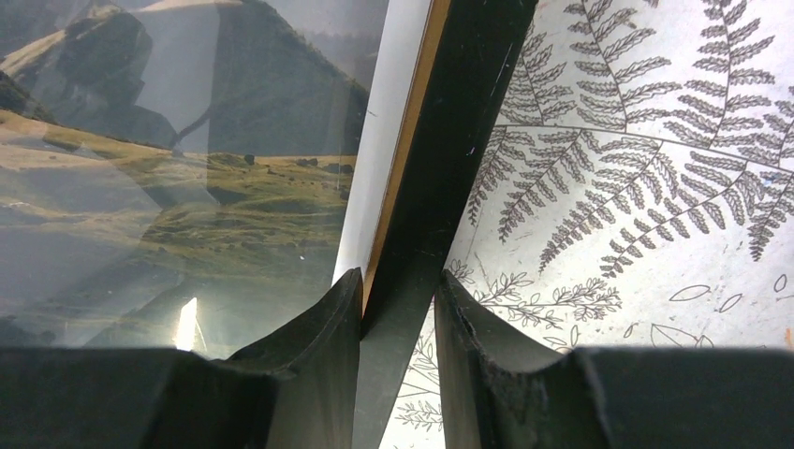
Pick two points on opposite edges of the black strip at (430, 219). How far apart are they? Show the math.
True span ≈ 2.3 cm
Edges: (394, 206), (456, 228)
Span in pixels = sqrt((456 - 394)^2 + (228 - 206)^2) = 66 px
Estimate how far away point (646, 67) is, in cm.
11.6
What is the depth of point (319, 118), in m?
0.14
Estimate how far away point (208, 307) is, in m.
0.18
